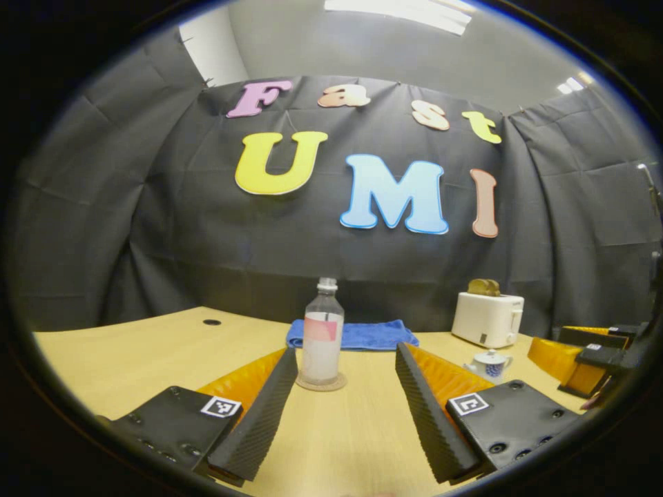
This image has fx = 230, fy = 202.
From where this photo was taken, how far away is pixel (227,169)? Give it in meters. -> ~0.769 metres
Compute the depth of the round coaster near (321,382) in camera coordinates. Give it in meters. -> ~0.329 metres
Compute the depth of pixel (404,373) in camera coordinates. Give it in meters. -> ~0.101 metres
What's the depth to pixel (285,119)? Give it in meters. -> ~0.807 metres
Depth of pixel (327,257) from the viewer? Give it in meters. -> ~0.718 metres
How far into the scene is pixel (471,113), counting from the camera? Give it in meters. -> ~0.807 metres
